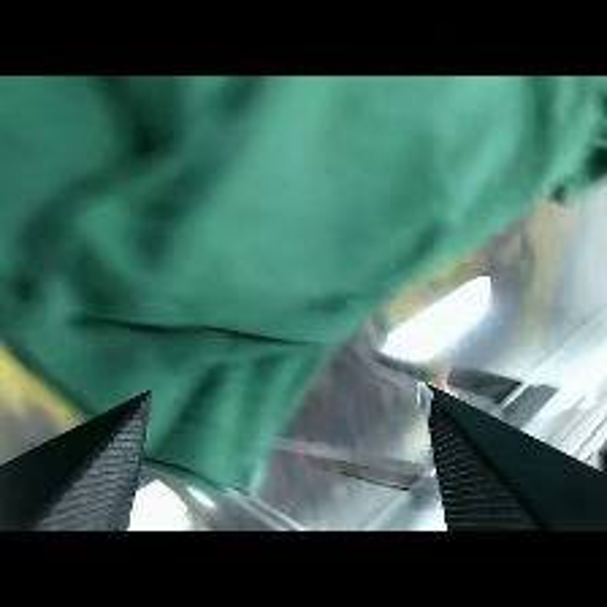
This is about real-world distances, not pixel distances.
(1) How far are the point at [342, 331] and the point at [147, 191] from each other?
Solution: 16 centimeters
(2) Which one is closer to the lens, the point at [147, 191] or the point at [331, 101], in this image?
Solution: the point at [147, 191]
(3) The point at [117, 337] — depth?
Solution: 29 centimeters
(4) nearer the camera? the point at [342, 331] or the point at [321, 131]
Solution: the point at [321, 131]
